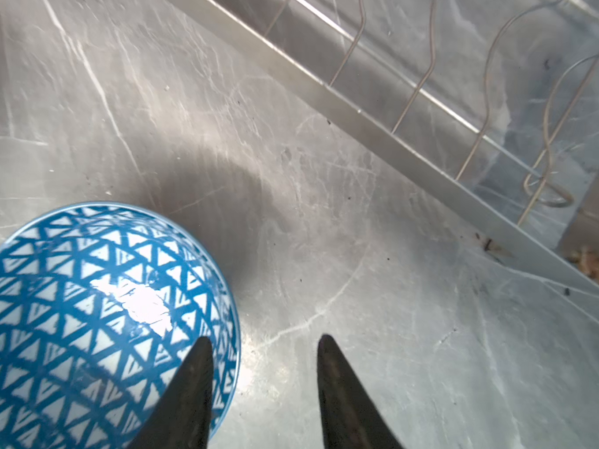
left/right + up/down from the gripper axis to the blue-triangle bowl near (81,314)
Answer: Left 9.4 centimetres, then down 3.4 centimetres
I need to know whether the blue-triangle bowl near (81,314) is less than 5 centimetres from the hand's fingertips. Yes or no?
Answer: No
